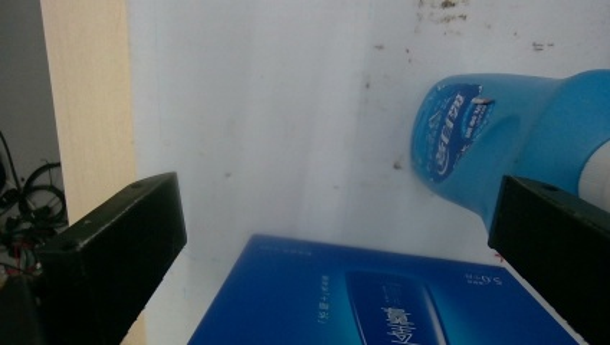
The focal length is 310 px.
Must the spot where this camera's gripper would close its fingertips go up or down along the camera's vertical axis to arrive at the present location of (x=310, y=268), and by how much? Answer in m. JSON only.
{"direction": "down", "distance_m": 0.073}

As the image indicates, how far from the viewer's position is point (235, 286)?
0.735 feet

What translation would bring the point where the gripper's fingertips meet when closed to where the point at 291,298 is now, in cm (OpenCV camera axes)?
(-1.9, 8.1, 10.4)

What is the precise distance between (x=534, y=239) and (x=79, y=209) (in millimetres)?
395

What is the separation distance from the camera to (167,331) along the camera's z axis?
350 millimetres

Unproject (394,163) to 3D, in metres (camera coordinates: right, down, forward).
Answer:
(0.082, -0.008, 0.279)

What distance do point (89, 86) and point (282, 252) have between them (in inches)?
9.50

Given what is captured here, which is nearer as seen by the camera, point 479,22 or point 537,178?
point 537,178

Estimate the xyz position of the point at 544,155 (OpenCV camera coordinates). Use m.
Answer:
(0.087, -0.006, 0.111)

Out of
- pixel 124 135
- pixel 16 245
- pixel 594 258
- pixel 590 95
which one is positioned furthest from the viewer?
pixel 16 245

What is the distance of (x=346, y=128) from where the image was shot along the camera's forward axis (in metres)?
0.275

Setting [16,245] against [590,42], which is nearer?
[590,42]

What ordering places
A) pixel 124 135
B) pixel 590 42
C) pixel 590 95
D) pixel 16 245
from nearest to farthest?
pixel 590 95, pixel 590 42, pixel 124 135, pixel 16 245

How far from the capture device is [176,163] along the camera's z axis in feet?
0.973

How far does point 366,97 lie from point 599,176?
0.187 meters

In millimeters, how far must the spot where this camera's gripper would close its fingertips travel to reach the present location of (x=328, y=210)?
186

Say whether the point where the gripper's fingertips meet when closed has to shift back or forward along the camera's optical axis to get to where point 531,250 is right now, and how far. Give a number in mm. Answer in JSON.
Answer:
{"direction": "back", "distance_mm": 34}

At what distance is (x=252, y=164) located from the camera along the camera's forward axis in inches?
11.45

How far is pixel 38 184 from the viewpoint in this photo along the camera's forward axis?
1103 millimetres

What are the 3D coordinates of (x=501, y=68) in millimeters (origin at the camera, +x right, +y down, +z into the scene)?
(162, -85, 253)

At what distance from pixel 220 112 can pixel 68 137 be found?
0.167 meters

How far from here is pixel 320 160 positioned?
11.19 inches

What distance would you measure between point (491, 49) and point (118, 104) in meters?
0.334

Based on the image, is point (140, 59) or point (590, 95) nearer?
point (590, 95)

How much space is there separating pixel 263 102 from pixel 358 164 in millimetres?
101

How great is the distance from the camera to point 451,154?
0.187m

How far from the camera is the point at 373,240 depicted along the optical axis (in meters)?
0.300
